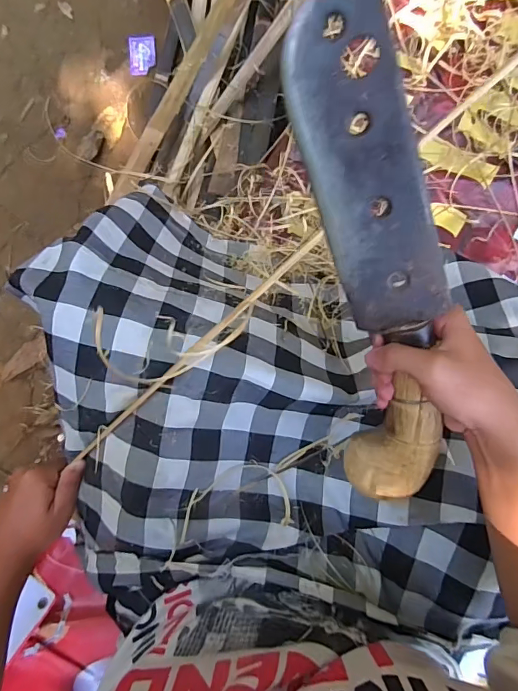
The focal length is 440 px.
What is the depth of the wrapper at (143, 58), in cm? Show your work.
Opposite edges: (141, 35), (143, 76)
Actual size: about 9.3 cm
Apparent size = sqrt((143 - 141)^2 + (76 - 35)^2) = 41 px
Distance from the camera = focal length * actual size / apparent size = 440 * 9.3 / 41 = 99.8 cm
